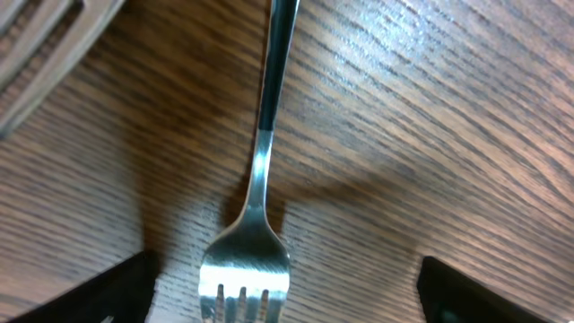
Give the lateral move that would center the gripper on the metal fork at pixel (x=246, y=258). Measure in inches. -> Left: 0.4 in.
